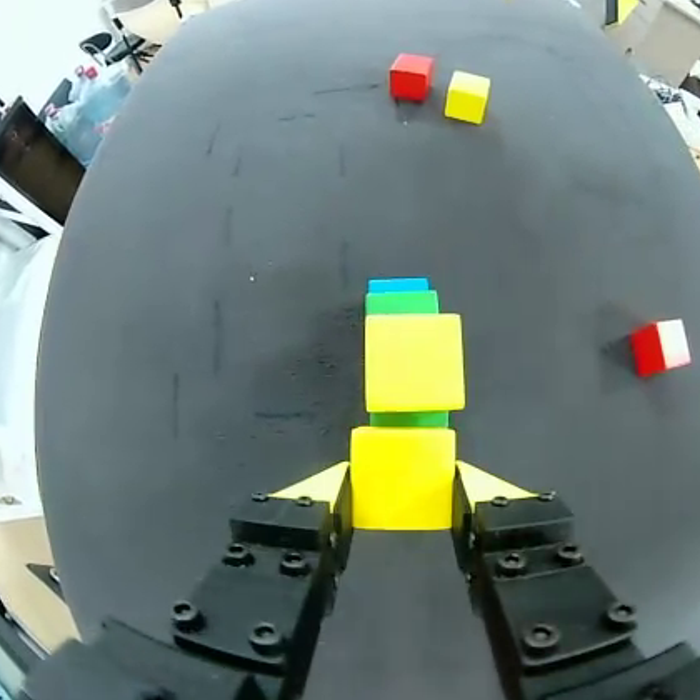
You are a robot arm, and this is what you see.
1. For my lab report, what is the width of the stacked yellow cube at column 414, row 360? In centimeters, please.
About 3.0 cm.
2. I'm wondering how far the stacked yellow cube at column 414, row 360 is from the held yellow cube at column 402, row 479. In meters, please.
Around 0.037 m, point to point.
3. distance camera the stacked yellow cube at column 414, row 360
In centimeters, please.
10.8 cm.
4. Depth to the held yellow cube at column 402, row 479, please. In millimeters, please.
It's roughly 102 mm from the lens.
